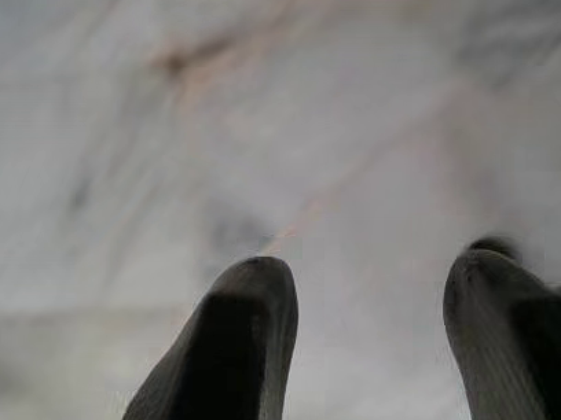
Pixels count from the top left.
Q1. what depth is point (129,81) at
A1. Maybe 80.0 cm.

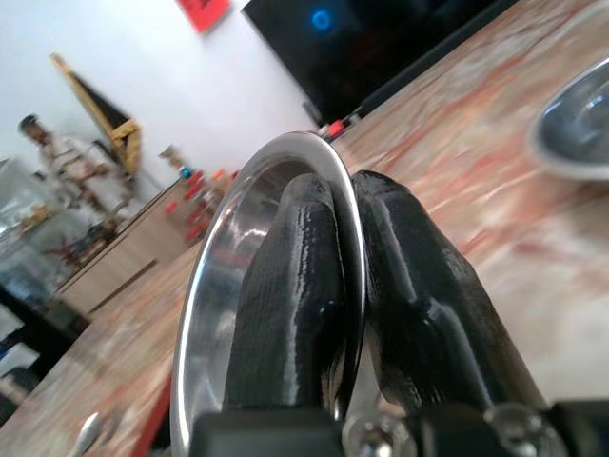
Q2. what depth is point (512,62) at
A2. Maybe 54.2 cm.

